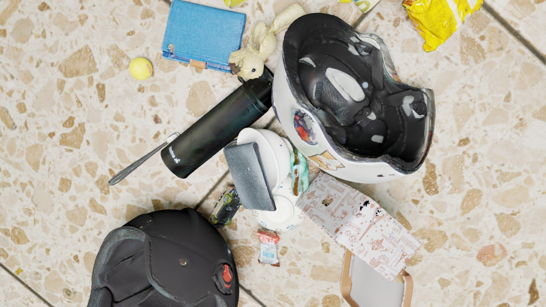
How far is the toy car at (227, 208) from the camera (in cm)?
73.5
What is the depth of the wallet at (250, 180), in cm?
67.1
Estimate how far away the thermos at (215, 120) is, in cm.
69.6
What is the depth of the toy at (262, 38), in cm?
64.0
